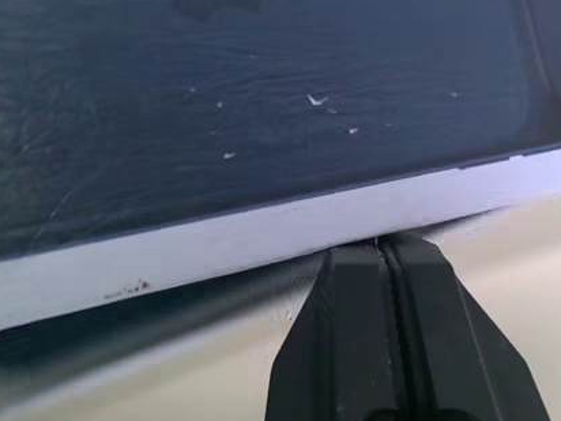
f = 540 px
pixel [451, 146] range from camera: 9.7 centimeters.
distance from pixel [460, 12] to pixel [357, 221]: 4.6 centimeters.
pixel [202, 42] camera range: 8.7 centimeters.
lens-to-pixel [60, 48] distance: 8.2 centimeters.
